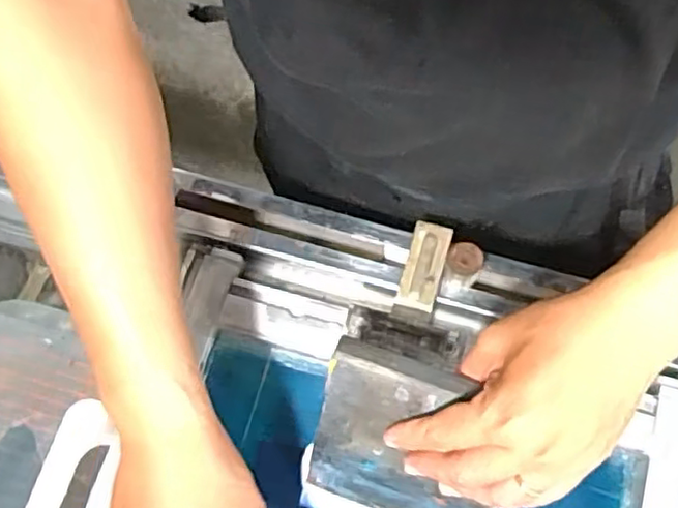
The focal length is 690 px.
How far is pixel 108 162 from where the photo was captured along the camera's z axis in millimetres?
334

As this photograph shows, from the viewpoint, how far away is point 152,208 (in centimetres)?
35.6

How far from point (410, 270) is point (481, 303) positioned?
5.9 cm

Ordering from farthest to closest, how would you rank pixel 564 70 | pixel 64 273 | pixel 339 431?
pixel 339 431
pixel 64 273
pixel 564 70

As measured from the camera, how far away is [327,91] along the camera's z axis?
0.375 meters

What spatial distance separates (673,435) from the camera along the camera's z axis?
0.445 metres

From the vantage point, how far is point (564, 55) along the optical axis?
302 mm

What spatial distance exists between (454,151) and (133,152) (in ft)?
0.543

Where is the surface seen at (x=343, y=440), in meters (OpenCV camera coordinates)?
(0.003, 0.115, 0.422)

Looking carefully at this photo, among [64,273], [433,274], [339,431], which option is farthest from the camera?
[433,274]

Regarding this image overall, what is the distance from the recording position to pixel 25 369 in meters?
0.498

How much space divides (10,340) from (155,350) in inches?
8.40

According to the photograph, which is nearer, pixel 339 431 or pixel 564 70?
pixel 564 70

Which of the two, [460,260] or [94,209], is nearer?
[94,209]

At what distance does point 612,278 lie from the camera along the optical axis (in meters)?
0.341

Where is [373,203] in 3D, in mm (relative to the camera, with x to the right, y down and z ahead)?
(27, -39, 533)

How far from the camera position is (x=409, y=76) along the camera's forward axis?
0.323 meters

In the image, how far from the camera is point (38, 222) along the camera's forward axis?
0.345 metres

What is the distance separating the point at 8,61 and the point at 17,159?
0.048m

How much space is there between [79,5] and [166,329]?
160mm

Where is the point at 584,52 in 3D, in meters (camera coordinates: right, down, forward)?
(0.108, -0.089, 0.301)

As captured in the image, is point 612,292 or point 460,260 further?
point 460,260

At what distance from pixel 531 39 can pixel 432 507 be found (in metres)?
0.288
